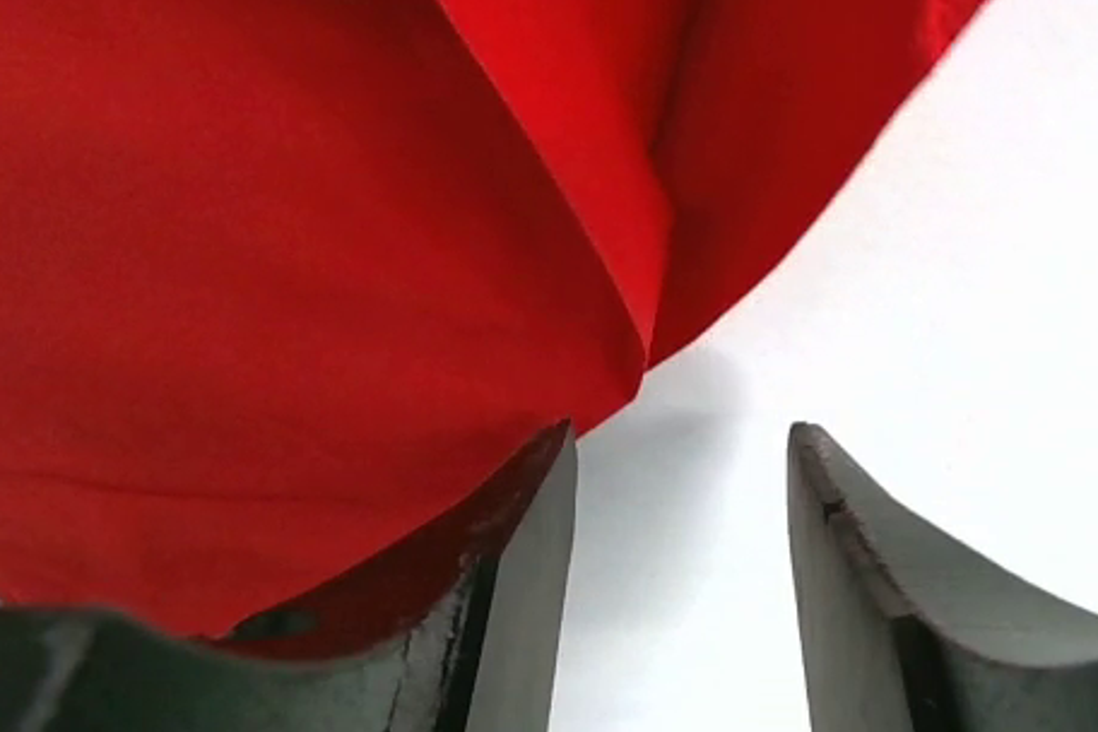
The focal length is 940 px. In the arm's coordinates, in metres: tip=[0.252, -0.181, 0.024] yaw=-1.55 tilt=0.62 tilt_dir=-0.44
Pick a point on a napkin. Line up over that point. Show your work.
Napkin: at (282, 229)
Where the gripper would land: (645, 404)
Offset right in the image ≈ -0.054 m
Offset up in the image ≈ 0.036 m
Image right, in the arm's axes = (cos(yaw), sin(yaw)) = (cos(-1.55), sin(-1.55)) = (0.021, -1.000)
Image up, in the arm's axes = (-sin(yaw), cos(yaw)) = (1.000, 0.021)
Move = offset right · image right + offset up · image up = -0.054 · (0.021, -1.000) + 0.036 · (1.000, 0.021) = (0.035, 0.055) m
Goal = tip + move = (0.252, -0.181) + (0.035, 0.055) = (0.287, -0.126) m
Distance to move = √(0.035² + 0.055²) = 0.065 m
Already lined up (within 0.02 m)? 0.065 ≥ 0.02, so no
